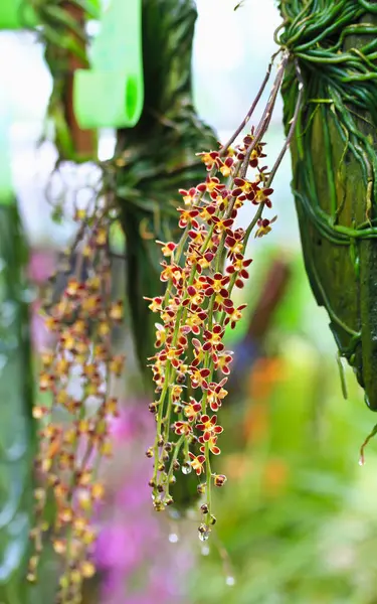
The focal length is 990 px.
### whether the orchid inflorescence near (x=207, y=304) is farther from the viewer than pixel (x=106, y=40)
No

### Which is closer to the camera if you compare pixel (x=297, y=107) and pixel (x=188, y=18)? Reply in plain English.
I'd say pixel (x=297, y=107).

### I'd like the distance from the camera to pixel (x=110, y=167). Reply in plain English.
Somewhere near 20.0 inches.

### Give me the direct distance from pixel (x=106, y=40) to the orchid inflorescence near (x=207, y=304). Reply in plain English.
Straight line: 6.1 inches.

